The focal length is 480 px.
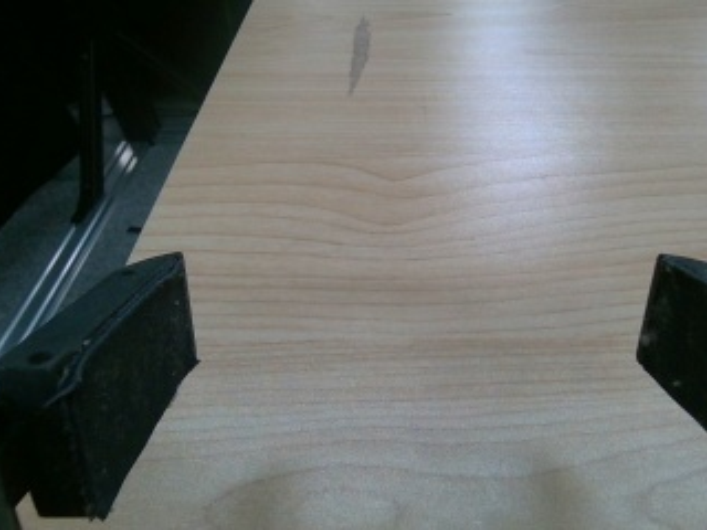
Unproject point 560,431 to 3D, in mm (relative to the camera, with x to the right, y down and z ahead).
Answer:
(56, 45, 127)

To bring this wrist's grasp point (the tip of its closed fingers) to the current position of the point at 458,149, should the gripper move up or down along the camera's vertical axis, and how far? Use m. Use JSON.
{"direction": "up", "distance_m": 0.059}

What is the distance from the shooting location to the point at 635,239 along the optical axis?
17.1cm

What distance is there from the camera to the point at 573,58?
267 mm

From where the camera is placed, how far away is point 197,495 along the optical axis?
0.122 metres

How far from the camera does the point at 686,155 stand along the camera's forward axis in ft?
0.664

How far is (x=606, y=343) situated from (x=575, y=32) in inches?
9.08

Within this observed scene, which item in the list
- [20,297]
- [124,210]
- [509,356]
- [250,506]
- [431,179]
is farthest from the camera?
[124,210]

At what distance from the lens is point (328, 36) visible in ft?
0.984

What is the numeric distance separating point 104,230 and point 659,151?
109.3cm

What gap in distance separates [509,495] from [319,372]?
2.39 inches

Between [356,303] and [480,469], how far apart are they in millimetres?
63

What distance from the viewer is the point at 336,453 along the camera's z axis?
12.7 cm

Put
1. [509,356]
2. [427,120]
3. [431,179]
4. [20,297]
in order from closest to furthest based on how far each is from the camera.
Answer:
[509,356] < [431,179] < [427,120] < [20,297]

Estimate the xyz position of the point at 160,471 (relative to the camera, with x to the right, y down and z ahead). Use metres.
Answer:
(-0.051, 0.054, 0.127)

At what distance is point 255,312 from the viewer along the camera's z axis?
0.524 feet

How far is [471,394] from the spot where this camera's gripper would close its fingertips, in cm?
4.2

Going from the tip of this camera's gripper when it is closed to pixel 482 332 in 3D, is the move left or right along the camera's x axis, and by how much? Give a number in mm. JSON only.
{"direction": "right", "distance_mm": 28}

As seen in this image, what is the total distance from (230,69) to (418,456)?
0.240 m

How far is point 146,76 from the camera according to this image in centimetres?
111.6

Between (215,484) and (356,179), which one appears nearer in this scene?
(215,484)

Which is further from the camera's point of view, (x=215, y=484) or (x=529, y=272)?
(x=529, y=272)

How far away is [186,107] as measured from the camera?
1221 millimetres

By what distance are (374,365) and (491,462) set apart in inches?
1.64

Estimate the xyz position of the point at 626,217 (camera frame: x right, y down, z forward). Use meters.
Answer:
(0.104, -0.018, 0.179)

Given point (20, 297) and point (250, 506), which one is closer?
point (250, 506)

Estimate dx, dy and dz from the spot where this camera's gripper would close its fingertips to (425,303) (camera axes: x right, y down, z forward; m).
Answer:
(0.011, 0.005, 0.044)
